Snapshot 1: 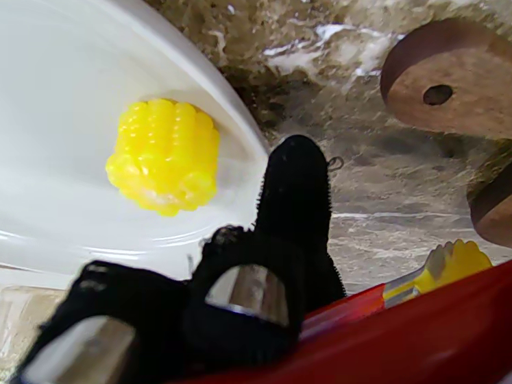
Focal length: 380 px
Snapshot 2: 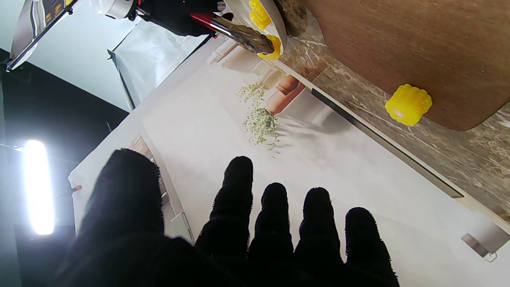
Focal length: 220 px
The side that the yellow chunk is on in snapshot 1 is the left.
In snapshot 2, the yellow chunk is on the right.
